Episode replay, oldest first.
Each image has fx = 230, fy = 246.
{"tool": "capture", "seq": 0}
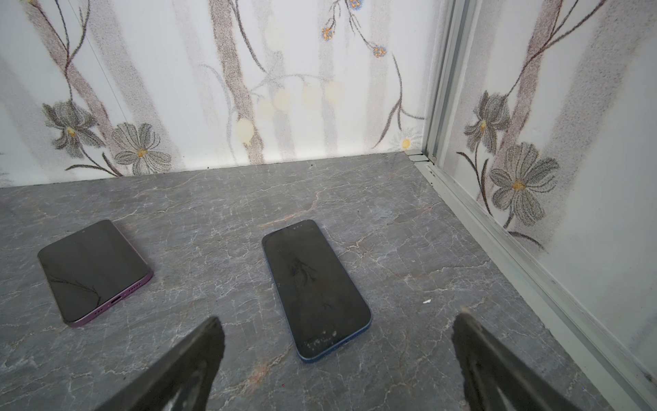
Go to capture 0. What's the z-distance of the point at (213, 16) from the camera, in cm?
Around 37.4 cm.
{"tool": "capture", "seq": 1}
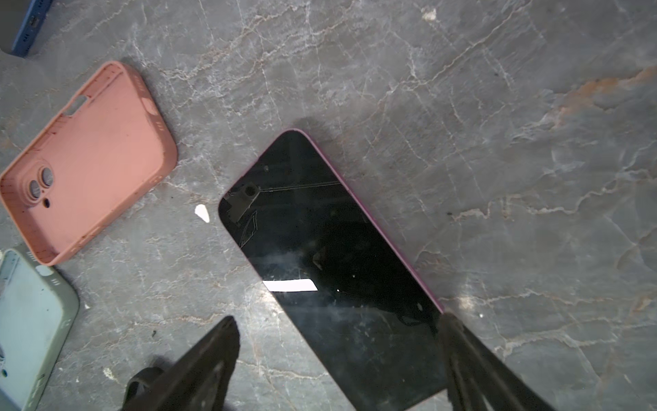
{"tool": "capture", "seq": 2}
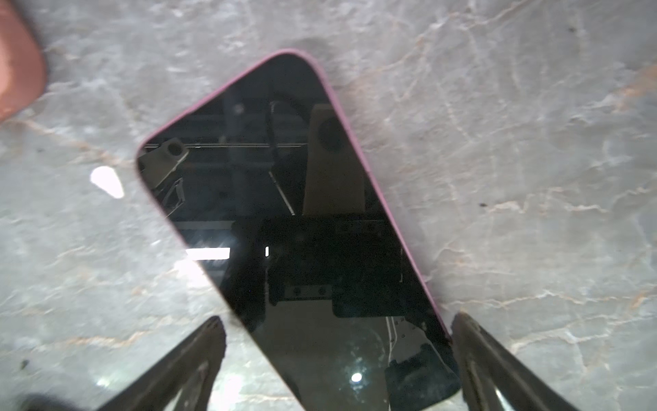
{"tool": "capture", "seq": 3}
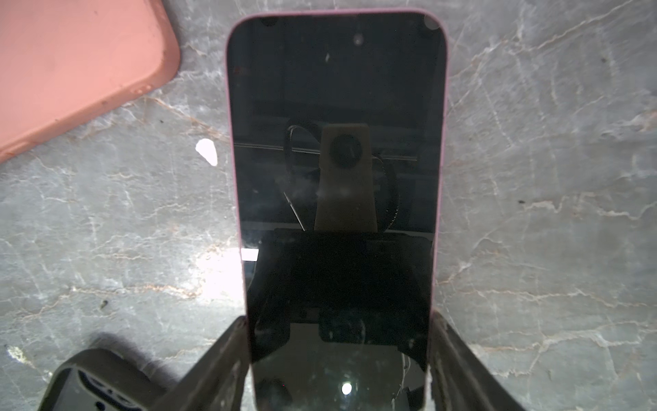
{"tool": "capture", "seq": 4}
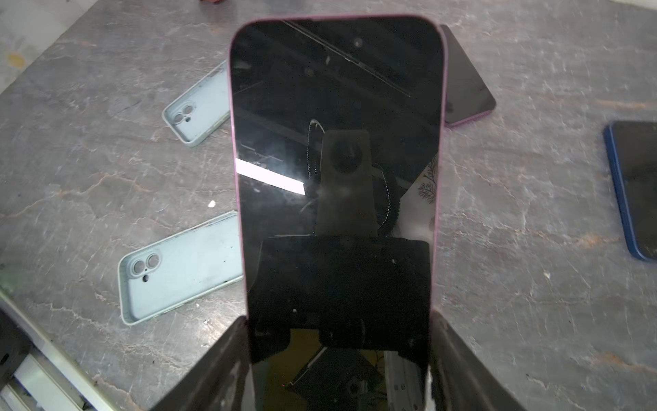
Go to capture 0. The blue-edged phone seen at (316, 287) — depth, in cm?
Around 23.0 cm.
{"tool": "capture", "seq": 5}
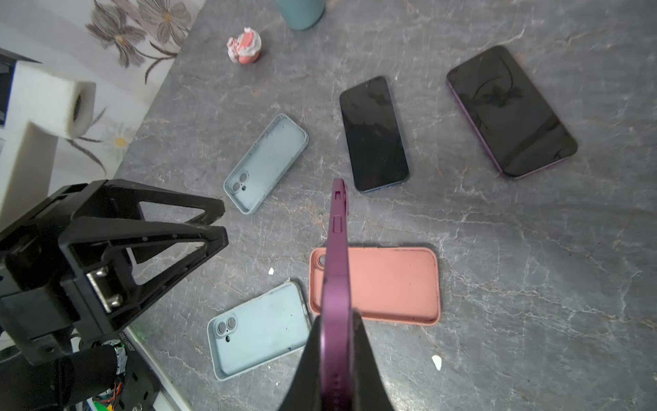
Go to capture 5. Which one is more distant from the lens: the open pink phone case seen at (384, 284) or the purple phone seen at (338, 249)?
The open pink phone case.
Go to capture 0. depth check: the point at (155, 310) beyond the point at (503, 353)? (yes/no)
Yes.
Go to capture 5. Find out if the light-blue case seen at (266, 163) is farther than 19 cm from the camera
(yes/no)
Yes.
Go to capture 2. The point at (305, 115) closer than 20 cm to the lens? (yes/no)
Yes.
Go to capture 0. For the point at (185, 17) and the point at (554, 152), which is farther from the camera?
The point at (185, 17).
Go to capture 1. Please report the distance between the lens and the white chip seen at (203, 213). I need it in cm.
Around 14.9 cm.
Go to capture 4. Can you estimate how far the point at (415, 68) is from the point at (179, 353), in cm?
Around 31.7 cm.
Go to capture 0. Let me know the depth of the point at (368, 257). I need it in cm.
Around 26.9 cm.
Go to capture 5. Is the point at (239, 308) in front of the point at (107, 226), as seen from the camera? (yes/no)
No.
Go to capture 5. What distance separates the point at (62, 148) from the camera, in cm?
Around 46.6 cm.
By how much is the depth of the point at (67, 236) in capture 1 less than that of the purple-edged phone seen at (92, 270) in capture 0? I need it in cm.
7.6 cm.
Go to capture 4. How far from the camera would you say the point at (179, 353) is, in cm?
Around 24.1 cm.
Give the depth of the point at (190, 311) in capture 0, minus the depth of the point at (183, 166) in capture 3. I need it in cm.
11.1 cm.
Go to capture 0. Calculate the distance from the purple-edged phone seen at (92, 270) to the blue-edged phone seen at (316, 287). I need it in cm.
Around 25.1 cm.
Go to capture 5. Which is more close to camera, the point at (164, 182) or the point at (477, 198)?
The point at (477, 198).
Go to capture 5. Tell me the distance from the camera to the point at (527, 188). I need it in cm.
Around 24.2 cm.
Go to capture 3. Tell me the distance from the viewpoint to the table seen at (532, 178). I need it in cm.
Around 10.4 cm.
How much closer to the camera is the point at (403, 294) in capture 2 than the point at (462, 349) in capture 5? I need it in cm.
13.2 cm.
